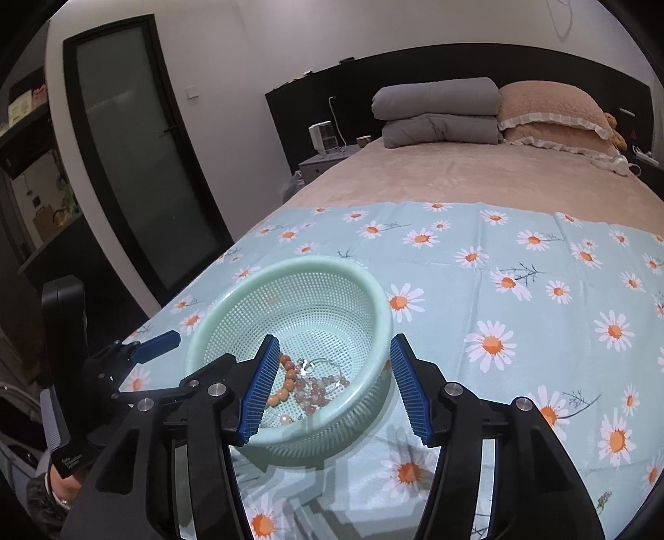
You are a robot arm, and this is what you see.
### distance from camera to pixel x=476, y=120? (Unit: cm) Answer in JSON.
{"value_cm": 88}

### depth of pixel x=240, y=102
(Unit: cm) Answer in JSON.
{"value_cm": 157}

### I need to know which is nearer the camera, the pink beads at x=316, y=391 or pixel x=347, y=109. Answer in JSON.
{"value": "pink beads at x=316, y=391"}

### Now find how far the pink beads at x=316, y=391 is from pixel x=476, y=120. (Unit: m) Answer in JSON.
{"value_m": 1.26}

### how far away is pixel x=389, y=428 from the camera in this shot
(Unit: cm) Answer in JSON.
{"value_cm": 19}

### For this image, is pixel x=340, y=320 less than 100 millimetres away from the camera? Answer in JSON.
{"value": false}

